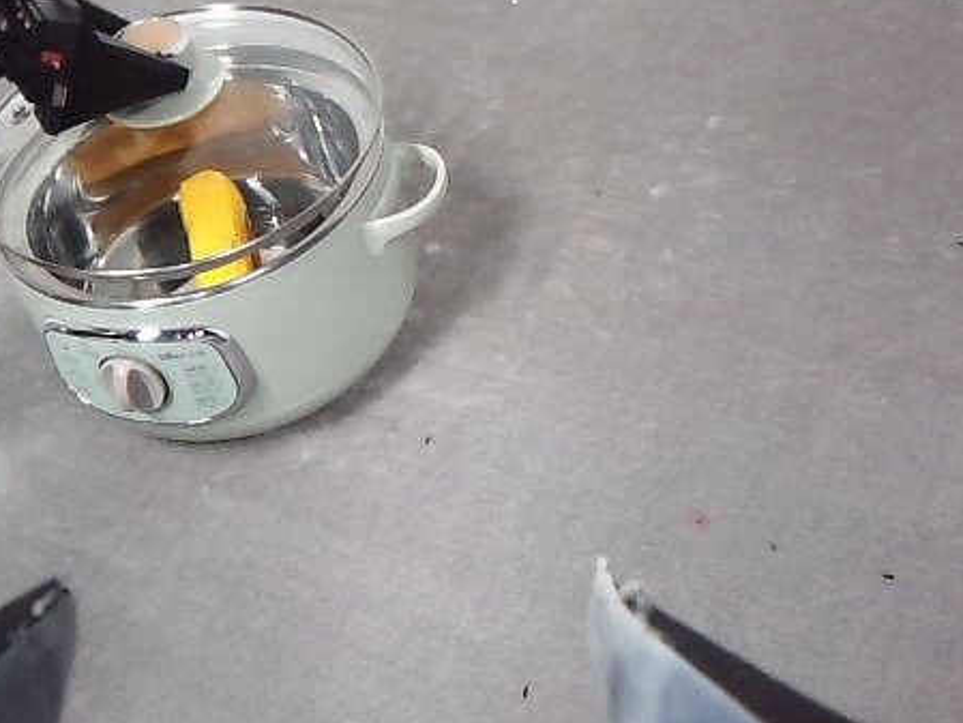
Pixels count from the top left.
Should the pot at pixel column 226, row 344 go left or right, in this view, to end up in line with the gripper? right
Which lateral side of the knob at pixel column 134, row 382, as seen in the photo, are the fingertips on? right
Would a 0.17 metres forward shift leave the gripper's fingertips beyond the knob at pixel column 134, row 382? nope
